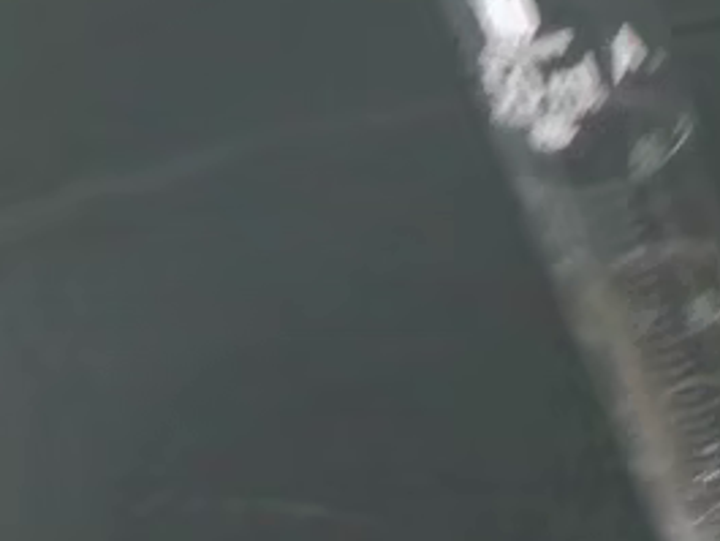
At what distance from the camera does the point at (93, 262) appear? 598 millimeters.
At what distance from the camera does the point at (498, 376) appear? 455 millimeters.
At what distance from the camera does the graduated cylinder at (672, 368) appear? 243 millimeters.
